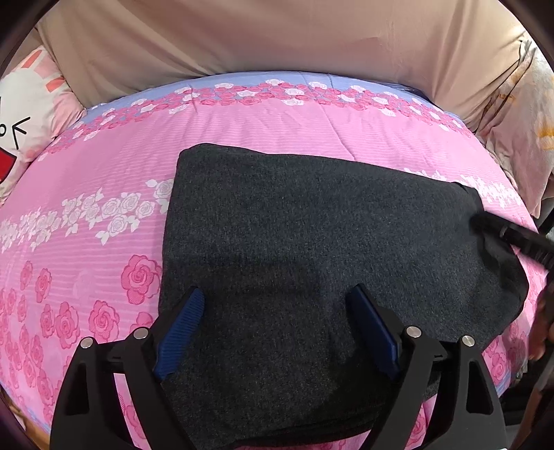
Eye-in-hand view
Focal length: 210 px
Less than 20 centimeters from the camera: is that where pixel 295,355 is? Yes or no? Yes.
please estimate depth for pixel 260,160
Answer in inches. Depth: 6.9 inches.
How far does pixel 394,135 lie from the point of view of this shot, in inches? About 10.8 inches.
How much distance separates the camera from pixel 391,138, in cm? 26.7 centimeters from the camera.
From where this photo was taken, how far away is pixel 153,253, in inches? Pixel 153,253 sits about 5.7 inches away.
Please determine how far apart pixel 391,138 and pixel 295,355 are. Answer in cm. Estimated: 31.0 centimeters.
